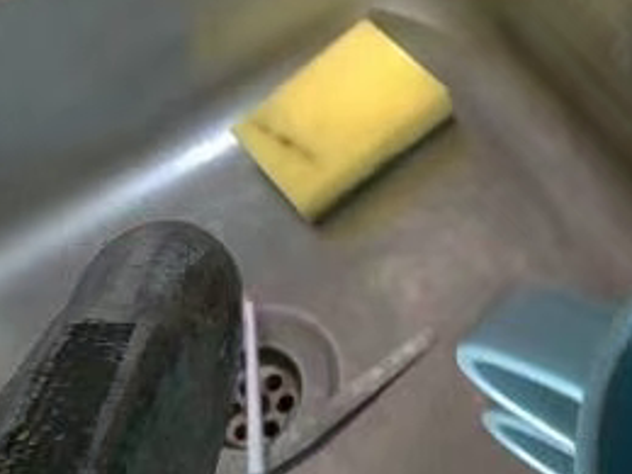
Q: What's the distance from my viewpoint to the spot at pixel (151,309)?
A) 5.0 inches B) 7.4 inches C) 11.0 inches D) 3.4 inches
A: D
Q: Find the real distance, not the image one, between the spot at pixel (467,224) and the spot at pixel (319,297).
A) 5.0 inches B) 3.1 inches
A: B
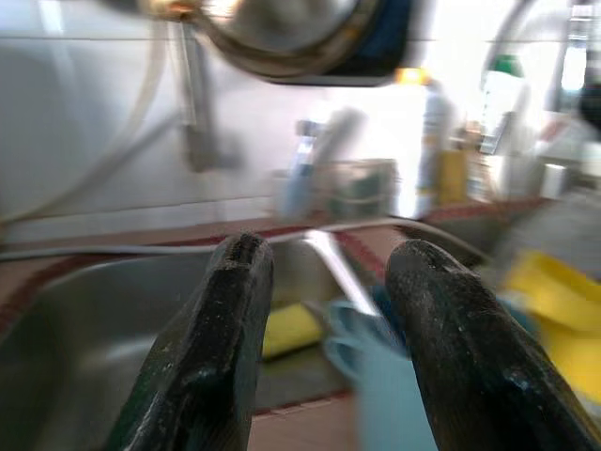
Q: What's the distance from my viewpoint to the spot at pixel (543,111)?
A) 28.9 inches B) 16.8 inches
A: A
Q: Find the real distance, not the image one, between the spot at pixel (168,135) and the spot at pixel (480,220).
A) 21.2 inches B) 15.1 inches
A: A
